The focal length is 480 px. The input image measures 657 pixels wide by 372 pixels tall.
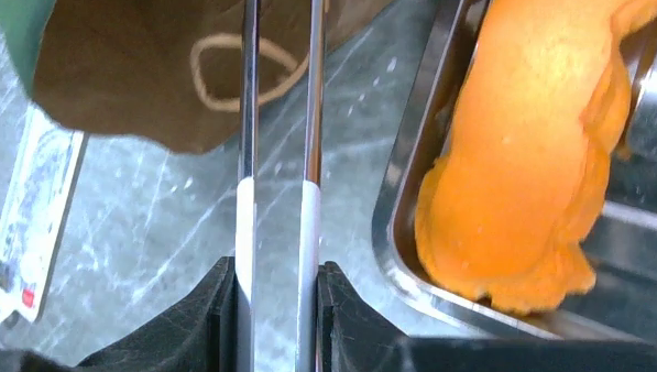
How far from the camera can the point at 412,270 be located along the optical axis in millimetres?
223

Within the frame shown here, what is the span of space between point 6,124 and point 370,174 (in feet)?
1.133

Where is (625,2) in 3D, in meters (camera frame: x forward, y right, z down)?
(0.172, 0.102, -0.063)

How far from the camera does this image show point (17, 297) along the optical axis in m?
0.368

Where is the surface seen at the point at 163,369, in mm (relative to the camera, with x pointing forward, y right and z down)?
(62, -23, 25)

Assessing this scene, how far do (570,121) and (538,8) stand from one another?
46 millimetres

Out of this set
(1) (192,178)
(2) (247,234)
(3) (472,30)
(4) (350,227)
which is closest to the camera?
(2) (247,234)

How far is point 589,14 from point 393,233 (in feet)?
0.376

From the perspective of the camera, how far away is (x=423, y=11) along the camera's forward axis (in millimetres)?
243

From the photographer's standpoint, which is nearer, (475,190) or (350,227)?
(475,190)

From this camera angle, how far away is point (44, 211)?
1.186 ft

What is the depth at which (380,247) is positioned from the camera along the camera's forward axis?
0.229 metres

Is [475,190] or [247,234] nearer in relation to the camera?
[247,234]

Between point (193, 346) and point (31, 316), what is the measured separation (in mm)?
358

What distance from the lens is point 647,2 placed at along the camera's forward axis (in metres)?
0.173

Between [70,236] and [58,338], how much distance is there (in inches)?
3.12

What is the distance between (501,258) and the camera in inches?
7.18

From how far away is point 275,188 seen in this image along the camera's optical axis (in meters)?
0.271

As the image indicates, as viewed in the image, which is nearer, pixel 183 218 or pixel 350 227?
pixel 350 227

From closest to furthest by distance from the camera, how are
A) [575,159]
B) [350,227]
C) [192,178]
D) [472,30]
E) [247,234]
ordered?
[247,234], [575,159], [472,30], [350,227], [192,178]

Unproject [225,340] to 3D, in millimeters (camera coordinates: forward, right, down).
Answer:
(101, -22, 34)

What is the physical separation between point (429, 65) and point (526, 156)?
0.069 meters

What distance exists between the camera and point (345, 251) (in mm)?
248
